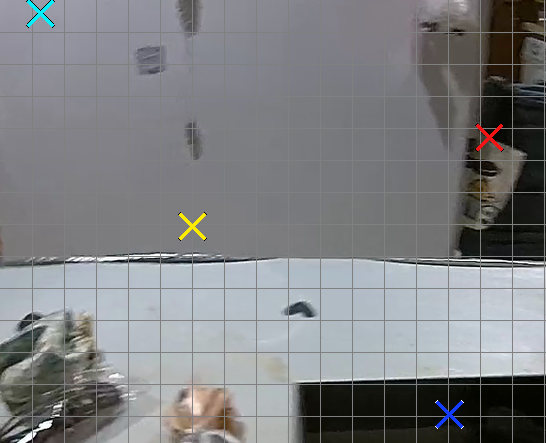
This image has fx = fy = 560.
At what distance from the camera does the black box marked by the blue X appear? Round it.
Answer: ~35 centimeters
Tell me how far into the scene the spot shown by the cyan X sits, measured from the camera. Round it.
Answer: ~105 centimeters
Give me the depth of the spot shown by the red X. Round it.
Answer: ~125 centimeters
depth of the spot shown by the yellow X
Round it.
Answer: ~126 centimeters
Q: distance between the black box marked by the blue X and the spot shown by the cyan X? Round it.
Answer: ~108 centimeters
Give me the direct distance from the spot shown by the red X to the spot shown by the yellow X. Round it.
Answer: ~72 centimeters
